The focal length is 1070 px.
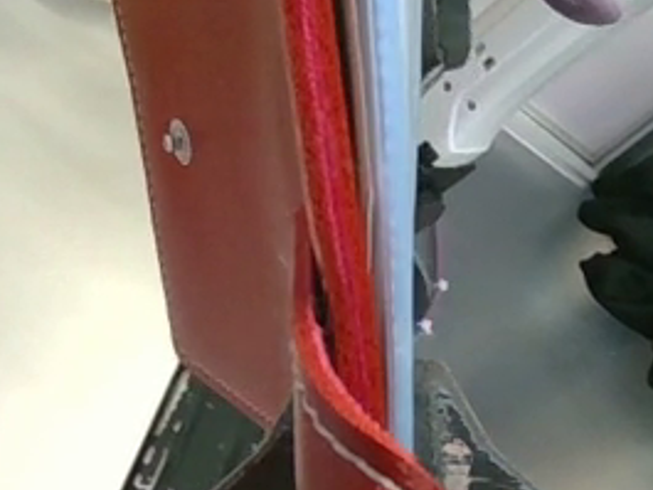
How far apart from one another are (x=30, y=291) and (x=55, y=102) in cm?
14.0

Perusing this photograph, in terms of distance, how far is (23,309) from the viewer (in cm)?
60.0

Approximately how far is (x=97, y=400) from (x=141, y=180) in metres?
0.159

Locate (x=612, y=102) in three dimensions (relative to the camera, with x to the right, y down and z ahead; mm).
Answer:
(263, -131, 963)

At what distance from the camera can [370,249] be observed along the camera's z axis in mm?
92

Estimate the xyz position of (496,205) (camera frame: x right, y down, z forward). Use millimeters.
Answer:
(145, -34, 896)

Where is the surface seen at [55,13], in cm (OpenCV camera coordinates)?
(-18.0, -15.5, 72.3)

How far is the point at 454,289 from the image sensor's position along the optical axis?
2.672 feet

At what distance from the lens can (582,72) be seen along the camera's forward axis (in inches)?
37.57

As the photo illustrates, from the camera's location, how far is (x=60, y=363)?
59.7 centimetres

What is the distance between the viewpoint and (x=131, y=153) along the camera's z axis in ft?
2.298

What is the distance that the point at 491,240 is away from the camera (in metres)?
0.870

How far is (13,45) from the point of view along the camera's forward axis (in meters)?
0.688

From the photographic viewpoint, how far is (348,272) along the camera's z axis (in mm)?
92
